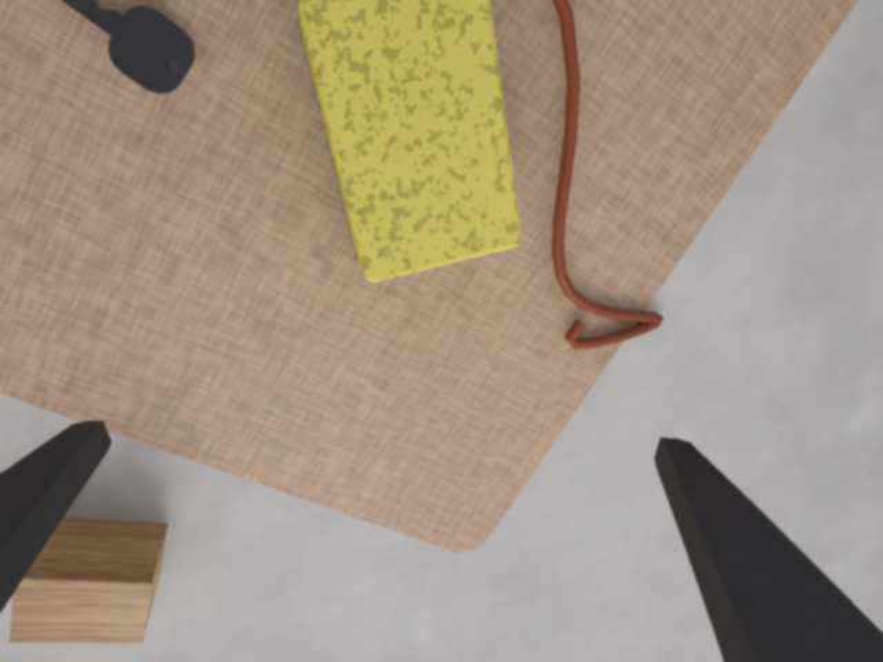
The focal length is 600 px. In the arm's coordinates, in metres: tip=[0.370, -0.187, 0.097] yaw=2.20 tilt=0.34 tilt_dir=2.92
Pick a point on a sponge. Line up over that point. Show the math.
Sponge: at (414, 128)
Where the gripper would land: (318, 220)
Offset right in the picture ≈ 0.034 m
Offset up in the picture ≈ 0.038 m
Picture right, in the arm's axes = (cos(yaw), sin(yaw)) = (cos(2.20), sin(2.20)) = (-0.589, 0.808)
Picture up, in the arm's axes = (-sin(yaw), cos(yaw)) = (-0.808, -0.589)
Move = offset right * picture right + offset up * picture up = 0.034 * (-0.589, 0.808) + 0.038 * (-0.808, -0.589) = (-0.051, 0.005) m
Target = tip + move = (0.370, -0.187) + (-0.051, 0.005) = (0.319, -0.182) m
Distance to move = sqrt((-0.051)^2 + 0.005^2) = 0.051 m
Lined up before the move (within 0.02 m)? 0.051 >= 0.02, so no
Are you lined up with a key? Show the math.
Key: at (142, 44)
Where the gripper would land: (318, 220)
Offset right in the picture ≈ -0.058 m
Offset up in the picture ≈ 0.065 m
Picture right, in the arm's axes = (cos(yaw), sin(yaw)) = (cos(2.20), sin(2.20)) = (-0.589, 0.808)
Picture up, in the arm's axes = (-sin(yaw), cos(yaw)) = (-0.808, -0.589)
Move = offset right * picture right + offset up * picture up = -0.058 * (-0.589, 0.808) + 0.065 * (-0.808, -0.589) = (-0.018, -0.085) m
Target = tip + move = (0.370, -0.187) + (-0.018, -0.085) = (0.352, -0.272) m
Distance to move = sqrt((-0.018)^2 + (-0.085)^2) = 0.087 m
Lined up (within 0.02 m)? 0.087 >= 0.02, so no
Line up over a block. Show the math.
Block: at (90, 584)
Where the gripper would land: (318, 220)
Offset right in the picture ≈ -0.100 m
Offset up in the picture ≈ -0.139 m
Picture right, in the arm's axes = (cos(yaw), sin(yaw)) = (cos(2.20), sin(2.20)) = (-0.589, 0.808)
Picture up, in the arm's axes = (-sin(yaw), cos(yaw)) = (-0.808, -0.589)
Move = offset right * picture right + offset up * picture up = -0.100 * (-0.589, 0.808) + (-0.139) * (-0.808, -0.589) = (0.171, 0.001) m
Target = tip + move = (0.370, -0.187) + (0.171, 0.001) = (0.541, -0.186) m
Distance to move = sqrt(0.171^2 + 0.001^2) = 0.171 m
Lined up before the move (within 0.02 m)? 0.171 >= 0.02, so no
